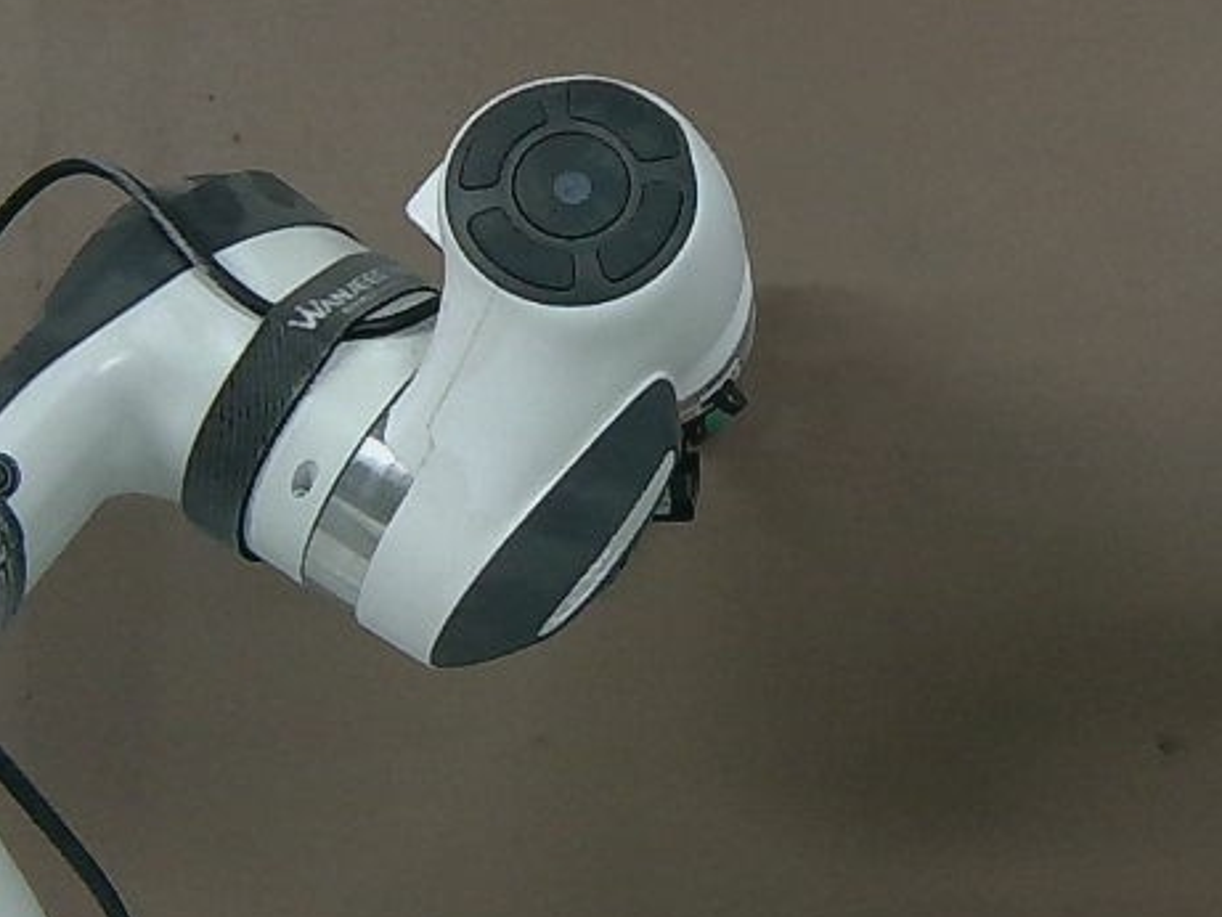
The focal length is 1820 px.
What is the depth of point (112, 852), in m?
0.827
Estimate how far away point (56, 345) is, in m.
0.505
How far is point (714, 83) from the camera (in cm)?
86.1
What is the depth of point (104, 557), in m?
0.840
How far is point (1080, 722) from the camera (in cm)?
83.8
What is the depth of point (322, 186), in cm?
85.8
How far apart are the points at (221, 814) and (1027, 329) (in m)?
0.434
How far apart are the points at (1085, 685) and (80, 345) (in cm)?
49.2
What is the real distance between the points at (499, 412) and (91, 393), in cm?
11.3
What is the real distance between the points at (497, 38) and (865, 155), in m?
0.185
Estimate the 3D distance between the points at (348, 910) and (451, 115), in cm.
37.3
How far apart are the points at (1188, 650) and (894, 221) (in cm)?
24.3
